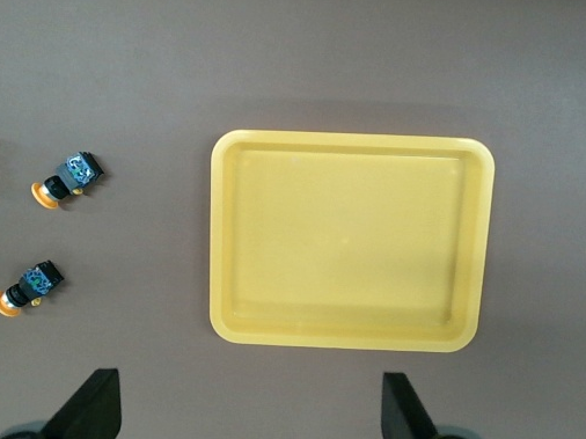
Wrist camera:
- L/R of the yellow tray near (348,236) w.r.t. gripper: Right
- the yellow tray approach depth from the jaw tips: 40.6 centimetres
